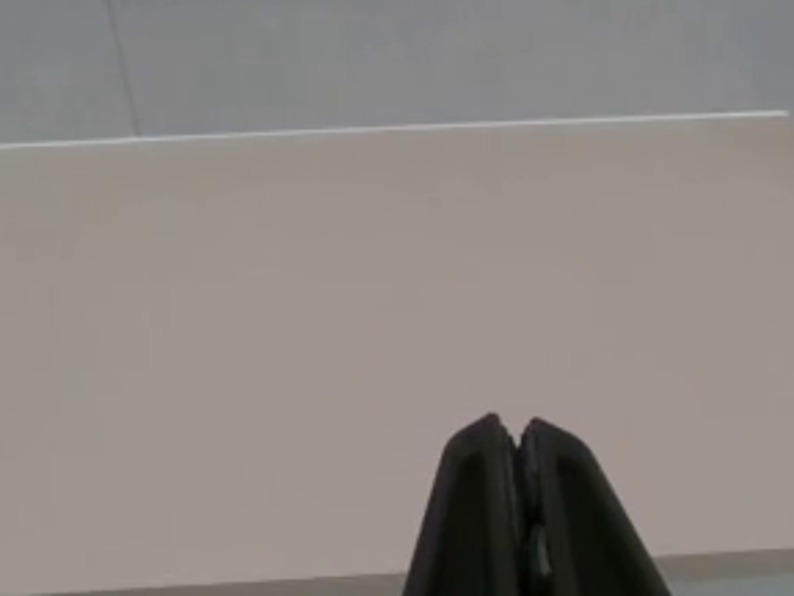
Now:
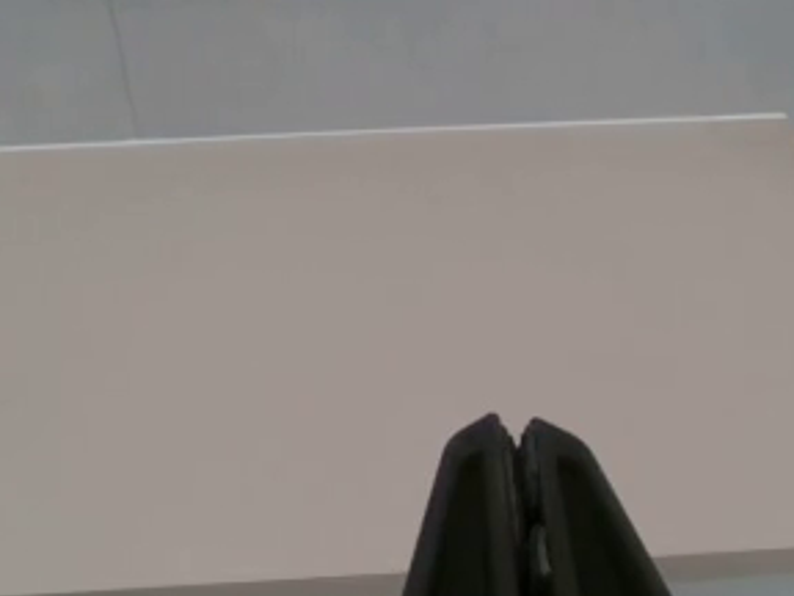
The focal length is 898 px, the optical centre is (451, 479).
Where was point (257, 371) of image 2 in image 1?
[257, 370]
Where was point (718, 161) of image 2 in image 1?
[719, 160]
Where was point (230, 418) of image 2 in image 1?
[229, 417]
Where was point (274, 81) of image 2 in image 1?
[274, 79]
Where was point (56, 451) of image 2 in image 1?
[55, 450]
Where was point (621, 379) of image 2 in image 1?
[621, 379]
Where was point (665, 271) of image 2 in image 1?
[666, 271]
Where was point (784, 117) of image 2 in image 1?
[785, 116]
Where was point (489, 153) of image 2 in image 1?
[489, 152]
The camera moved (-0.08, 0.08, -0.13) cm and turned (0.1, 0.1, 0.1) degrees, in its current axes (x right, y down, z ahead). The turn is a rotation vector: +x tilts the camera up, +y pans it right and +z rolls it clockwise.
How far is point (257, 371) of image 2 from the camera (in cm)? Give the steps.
In image 1: (257, 370)
Lens distortion: small
Corrected for the turn = (257, 370) rotated by (-0.1, -0.1, -0.1) degrees = (255, 372)
Shift in x = 255 − 257 = -2 px, too small to triangulate
Depth ≈ 52.5 cm
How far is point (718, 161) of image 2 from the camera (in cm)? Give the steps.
In image 1: (719, 160)
Lens distortion: small
Corrected for the turn = (719, 160) rotated by (-0.1, -0.1, -0.1) degrees = (717, 161)
Shift in x = 717 − 718 = -1 px, too small to triangulate
Depth ≈ 79.1 cm
